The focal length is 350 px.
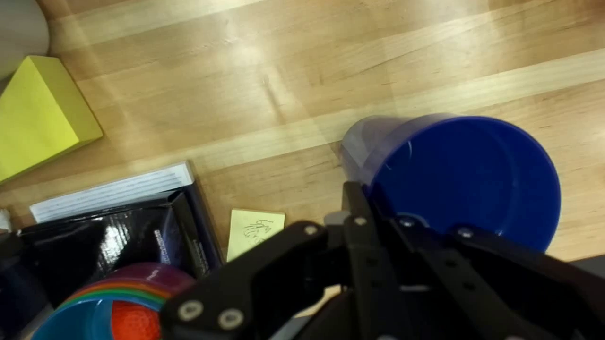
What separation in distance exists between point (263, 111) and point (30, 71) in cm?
18.4

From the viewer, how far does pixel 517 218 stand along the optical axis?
6.80 inches

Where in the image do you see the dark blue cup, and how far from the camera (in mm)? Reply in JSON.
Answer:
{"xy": [465, 179], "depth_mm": 205}

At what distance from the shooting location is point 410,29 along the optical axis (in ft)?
0.983

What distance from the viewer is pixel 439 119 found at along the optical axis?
0.509 feet

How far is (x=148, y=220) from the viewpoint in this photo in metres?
0.282

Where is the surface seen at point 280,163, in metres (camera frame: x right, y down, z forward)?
(-0.022, -0.006, 0.329)

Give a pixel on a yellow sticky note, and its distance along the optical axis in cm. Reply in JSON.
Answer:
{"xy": [250, 231], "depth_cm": 33.4}

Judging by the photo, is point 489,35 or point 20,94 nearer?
point 20,94

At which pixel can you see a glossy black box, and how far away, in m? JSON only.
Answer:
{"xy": [109, 241], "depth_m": 0.288}

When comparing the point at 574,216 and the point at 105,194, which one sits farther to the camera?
the point at 574,216

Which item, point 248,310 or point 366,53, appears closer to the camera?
point 248,310

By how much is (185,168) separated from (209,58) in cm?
9.9

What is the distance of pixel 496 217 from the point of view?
18.4 centimetres

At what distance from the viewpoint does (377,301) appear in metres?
0.080

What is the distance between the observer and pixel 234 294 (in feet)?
0.295

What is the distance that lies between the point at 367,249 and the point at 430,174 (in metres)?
0.144

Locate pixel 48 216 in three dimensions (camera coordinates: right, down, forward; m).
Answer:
(-0.233, 0.043, 0.319)

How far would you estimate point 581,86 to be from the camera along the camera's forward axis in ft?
1.028

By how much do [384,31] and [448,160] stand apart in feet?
0.469
